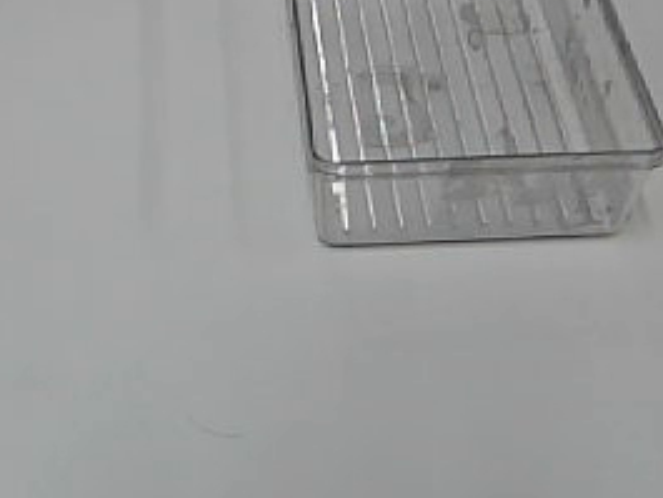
How far away from the viewer does the spot at x=391, y=294 sit? No need to be exact.
=> 18 in
How far would I have to move to get from the spot at x=6, y=136 to the spot at x=469, y=161 in a straight line? No need to be exact.
=> 8 in
Estimate depth: the spot at x=223, y=361. No need to be exact.
=> 17 in
Give the depth of the spot at x=6, y=136 relative to the camera. No need to be exact.
=> 20 in
Looking at this photo, is the spot at x=354, y=274 or the spot at x=133, y=476 farther from where the picture was taken?
=> The spot at x=354, y=274
depth of the spot at x=526, y=491
No need to be exact.
=> 16 in
